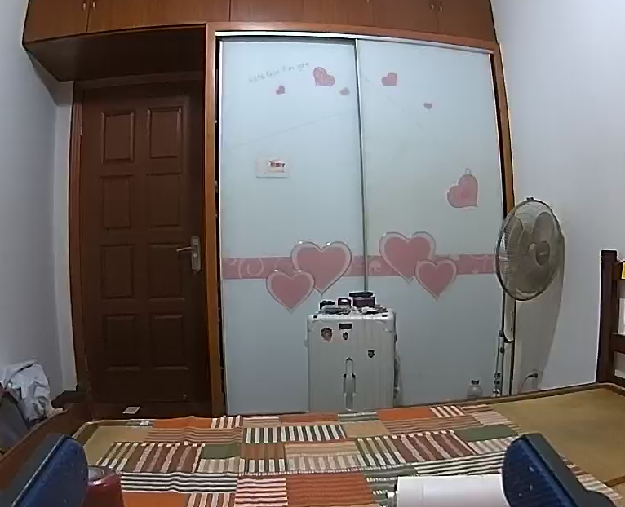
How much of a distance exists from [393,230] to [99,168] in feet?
5.76

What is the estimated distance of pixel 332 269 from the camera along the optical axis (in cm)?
235.1

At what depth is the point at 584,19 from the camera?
1.70 m

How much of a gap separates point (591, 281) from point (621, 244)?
0.24m

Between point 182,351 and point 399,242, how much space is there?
4.574 feet

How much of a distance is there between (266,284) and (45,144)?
1.57 m

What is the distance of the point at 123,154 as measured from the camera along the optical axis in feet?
9.24

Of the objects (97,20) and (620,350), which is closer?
(620,350)

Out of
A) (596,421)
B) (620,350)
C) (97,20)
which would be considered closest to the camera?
(596,421)

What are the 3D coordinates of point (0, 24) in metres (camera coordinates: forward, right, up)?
(1.848, -1.444, 1.118)

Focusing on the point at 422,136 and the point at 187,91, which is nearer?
the point at 422,136

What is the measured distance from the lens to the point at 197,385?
2.81m

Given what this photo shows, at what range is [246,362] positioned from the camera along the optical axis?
2.29m

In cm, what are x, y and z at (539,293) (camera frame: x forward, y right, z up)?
(199.8, 97.7, -15.5)

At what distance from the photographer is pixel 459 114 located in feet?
8.03

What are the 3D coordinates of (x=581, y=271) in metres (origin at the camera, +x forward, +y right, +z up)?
(1.890, 1.127, -0.058)

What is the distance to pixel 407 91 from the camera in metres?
2.42

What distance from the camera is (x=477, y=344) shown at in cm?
240.8

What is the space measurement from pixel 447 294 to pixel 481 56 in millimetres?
1305

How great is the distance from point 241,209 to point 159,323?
0.96m

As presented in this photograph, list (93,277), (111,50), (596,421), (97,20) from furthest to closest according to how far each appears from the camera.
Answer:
(93,277) > (111,50) > (97,20) > (596,421)

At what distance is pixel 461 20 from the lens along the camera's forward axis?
2.46 meters

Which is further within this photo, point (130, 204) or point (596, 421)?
point (130, 204)
